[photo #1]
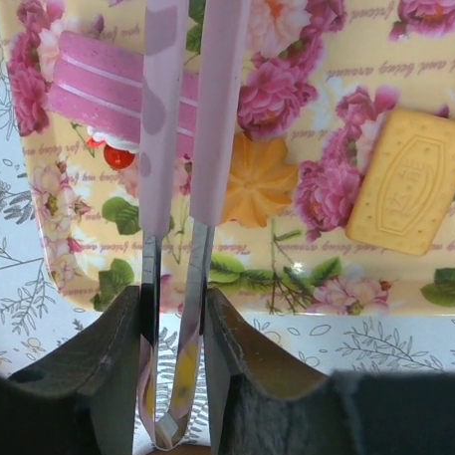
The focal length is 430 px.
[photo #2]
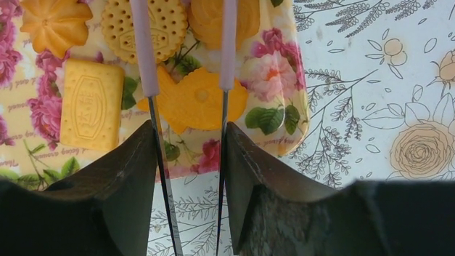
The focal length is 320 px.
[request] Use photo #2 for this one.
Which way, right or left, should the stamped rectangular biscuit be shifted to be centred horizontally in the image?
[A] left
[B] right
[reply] [B]
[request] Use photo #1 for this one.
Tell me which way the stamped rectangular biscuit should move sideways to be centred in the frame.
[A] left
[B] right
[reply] [A]
